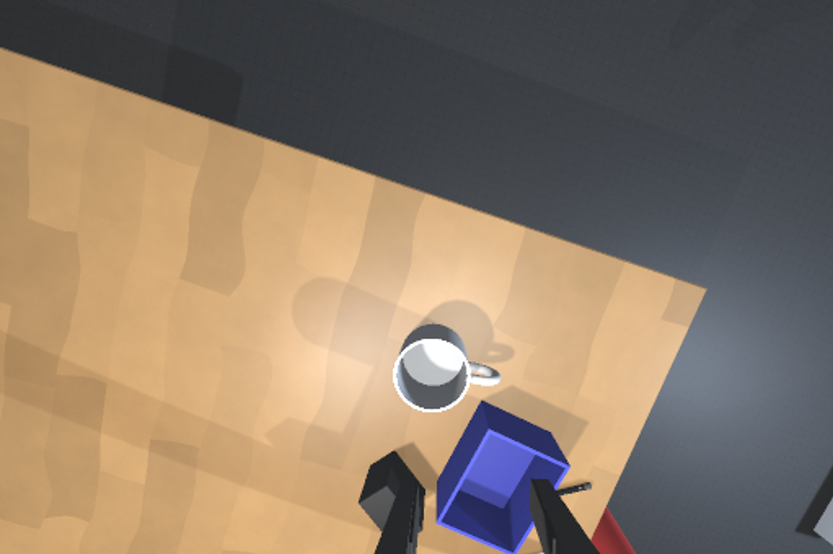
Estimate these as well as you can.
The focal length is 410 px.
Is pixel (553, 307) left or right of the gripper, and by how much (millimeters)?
117 millimeters right.
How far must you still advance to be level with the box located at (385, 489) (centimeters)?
25.4 centimeters from the fingertips.
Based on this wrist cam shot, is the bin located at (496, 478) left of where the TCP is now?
No
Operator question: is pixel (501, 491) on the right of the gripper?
Yes
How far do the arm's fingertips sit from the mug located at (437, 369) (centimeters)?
It's 33.5 centimeters.
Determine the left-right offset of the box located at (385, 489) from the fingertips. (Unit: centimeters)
Estimate: 7.3 centimeters left.
